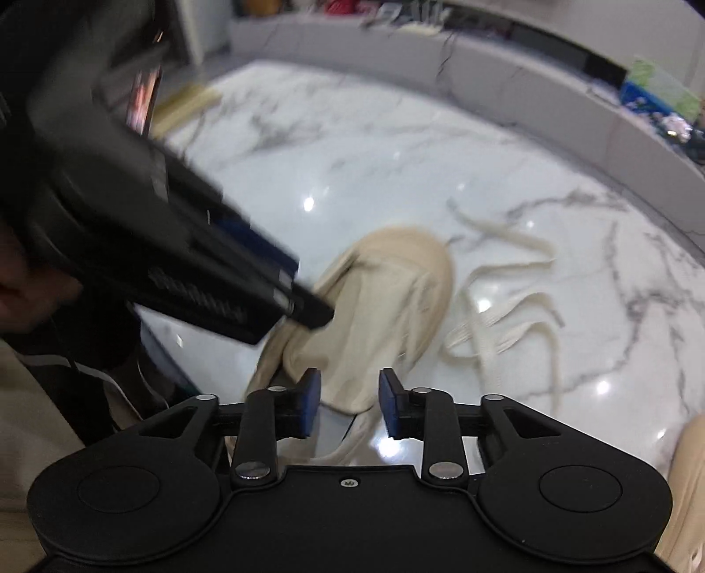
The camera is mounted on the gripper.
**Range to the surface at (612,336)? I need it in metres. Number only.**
0.217

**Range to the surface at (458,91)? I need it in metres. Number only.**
0.386

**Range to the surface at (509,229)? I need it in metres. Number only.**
0.271

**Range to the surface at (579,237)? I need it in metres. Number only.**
0.263

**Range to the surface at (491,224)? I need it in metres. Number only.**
0.274

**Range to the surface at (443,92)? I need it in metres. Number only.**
0.383

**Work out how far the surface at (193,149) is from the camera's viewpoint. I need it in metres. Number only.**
0.363

